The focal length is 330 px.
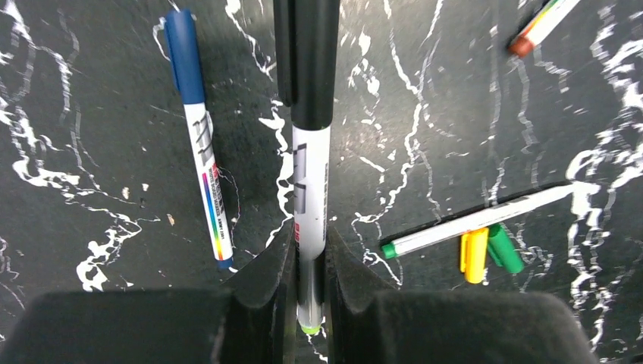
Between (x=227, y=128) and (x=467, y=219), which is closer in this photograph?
(x=227, y=128)

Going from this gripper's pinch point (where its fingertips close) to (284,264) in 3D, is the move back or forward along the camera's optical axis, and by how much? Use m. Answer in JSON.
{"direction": "back", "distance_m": 0.058}

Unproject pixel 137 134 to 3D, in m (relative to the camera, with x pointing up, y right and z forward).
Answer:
(0.027, -0.094, 0.173)

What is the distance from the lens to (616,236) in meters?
0.233

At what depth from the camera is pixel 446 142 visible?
0.192 meters

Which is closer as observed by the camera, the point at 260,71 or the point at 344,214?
the point at 260,71

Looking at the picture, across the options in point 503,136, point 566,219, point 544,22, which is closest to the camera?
point 544,22

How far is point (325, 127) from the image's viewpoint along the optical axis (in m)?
0.090

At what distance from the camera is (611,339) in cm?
27.8

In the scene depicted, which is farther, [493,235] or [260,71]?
[493,235]

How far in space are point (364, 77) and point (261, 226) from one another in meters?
0.105

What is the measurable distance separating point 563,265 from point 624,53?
14.5 centimetres

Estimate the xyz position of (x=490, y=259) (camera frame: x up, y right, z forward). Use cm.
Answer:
(-5.3, 12.4, 23.0)

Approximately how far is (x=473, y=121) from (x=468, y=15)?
0.185 feet

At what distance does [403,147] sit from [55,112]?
0.185 m

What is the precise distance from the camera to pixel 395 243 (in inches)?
8.20

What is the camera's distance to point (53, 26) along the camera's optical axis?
150mm

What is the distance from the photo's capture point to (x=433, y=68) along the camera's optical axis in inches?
6.88

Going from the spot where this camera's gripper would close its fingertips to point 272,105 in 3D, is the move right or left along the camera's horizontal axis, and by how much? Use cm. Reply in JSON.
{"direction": "left", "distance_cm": 2.1}

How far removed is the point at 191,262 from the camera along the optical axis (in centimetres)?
20.7

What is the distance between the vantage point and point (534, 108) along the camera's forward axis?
0.620 ft

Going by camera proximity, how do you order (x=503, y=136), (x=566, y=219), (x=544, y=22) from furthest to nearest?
(x=566, y=219), (x=503, y=136), (x=544, y=22)

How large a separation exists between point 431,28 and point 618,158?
15.4cm

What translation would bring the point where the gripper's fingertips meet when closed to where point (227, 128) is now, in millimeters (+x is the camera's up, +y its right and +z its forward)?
(49, -45, 27)

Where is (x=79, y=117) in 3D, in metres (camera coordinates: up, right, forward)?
(0.034, -0.121, 0.166)

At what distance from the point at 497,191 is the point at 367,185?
8.6 cm

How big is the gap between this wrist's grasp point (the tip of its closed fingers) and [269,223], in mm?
59
